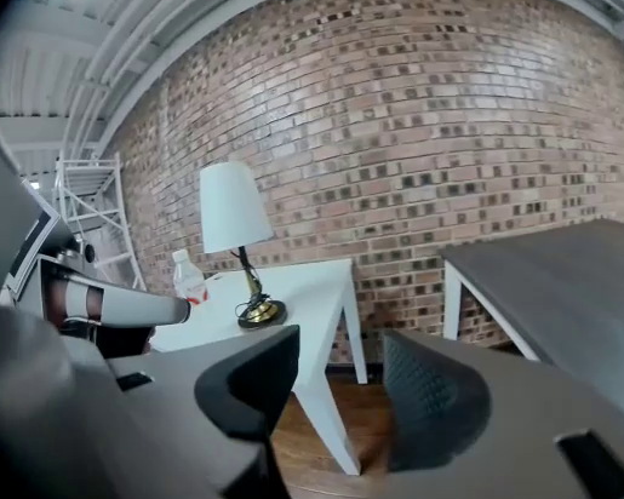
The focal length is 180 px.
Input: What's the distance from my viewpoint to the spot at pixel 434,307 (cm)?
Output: Depth: 73.3 centimeters.
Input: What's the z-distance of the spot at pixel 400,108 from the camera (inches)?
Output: Approximately 21.8 inches.
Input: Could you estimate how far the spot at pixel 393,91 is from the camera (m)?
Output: Somewhere near 0.540 meters.
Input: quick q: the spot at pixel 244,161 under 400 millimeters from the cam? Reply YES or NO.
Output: NO.
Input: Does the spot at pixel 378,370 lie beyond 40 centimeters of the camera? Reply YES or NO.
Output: YES.
